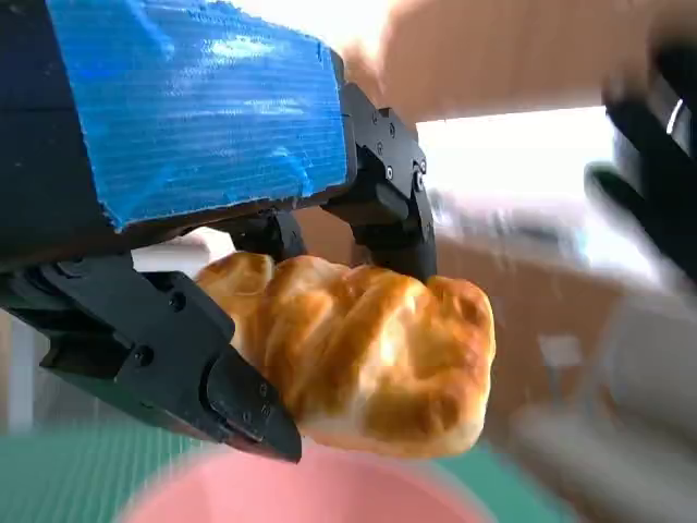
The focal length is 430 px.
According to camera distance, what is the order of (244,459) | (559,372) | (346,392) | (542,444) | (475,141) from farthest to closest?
(475,141)
(559,372)
(542,444)
(244,459)
(346,392)

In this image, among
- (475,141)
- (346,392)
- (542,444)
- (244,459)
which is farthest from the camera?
(475,141)

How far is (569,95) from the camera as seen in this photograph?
2047 mm

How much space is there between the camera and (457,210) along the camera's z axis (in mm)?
2569

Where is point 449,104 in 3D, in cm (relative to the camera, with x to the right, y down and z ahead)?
(64.0, -100.5, 267.1)

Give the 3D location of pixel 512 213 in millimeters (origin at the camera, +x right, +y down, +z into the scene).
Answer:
(868, -269, 2239)

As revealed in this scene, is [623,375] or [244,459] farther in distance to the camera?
[623,375]

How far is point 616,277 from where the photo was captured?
5.152ft

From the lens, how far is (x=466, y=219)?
2.50 m

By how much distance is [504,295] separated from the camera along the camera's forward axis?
1.99 m

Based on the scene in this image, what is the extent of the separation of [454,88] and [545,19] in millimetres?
617

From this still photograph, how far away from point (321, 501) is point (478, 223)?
7.516 feet

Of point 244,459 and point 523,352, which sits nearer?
point 244,459

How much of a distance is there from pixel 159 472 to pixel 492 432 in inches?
72.52

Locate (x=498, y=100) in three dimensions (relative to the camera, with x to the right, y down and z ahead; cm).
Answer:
(84.6, -91.6, 238.0)

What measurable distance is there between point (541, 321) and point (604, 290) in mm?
295

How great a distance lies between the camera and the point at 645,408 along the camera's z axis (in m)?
1.27

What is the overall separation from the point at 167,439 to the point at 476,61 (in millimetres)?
2656

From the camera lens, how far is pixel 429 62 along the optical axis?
279.4 centimetres

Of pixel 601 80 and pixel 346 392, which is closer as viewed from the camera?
pixel 346 392

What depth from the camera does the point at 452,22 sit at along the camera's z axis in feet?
8.66

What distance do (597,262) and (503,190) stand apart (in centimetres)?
69.1

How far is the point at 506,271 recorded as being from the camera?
79.04 inches
